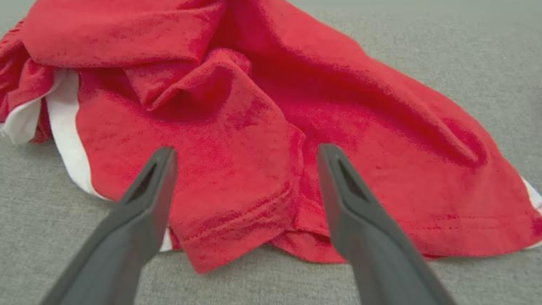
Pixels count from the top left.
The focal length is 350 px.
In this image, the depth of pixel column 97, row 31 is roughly 164 millimetres.
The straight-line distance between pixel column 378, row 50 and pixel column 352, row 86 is 134 millimetres.
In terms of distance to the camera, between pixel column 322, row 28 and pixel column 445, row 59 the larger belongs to pixel column 445, row 59.
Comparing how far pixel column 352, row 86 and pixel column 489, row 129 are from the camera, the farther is pixel column 489, row 129.
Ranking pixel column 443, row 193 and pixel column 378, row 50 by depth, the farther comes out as pixel column 378, row 50.
